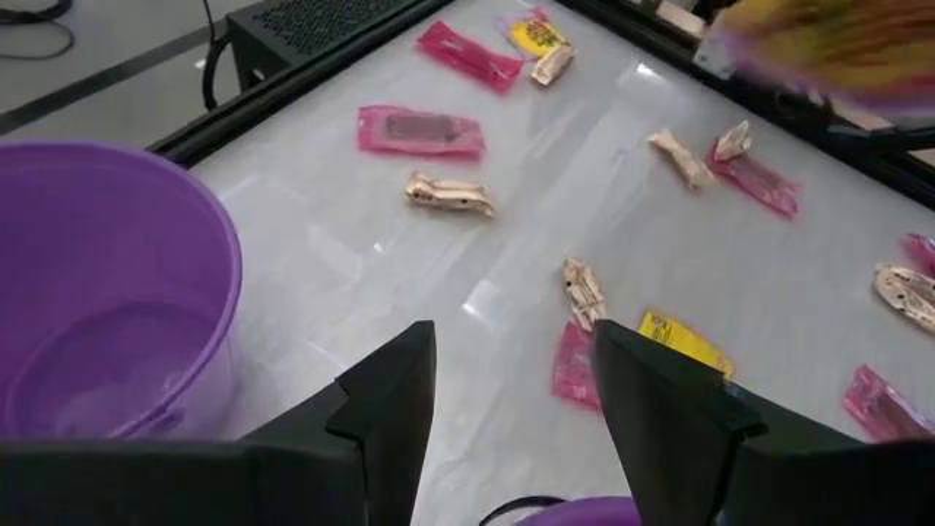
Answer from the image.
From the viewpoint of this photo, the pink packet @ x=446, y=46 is 506 millimeters away.
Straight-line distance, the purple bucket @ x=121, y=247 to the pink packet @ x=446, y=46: 378 millimeters.
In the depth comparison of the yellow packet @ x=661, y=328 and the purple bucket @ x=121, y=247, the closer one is the purple bucket.
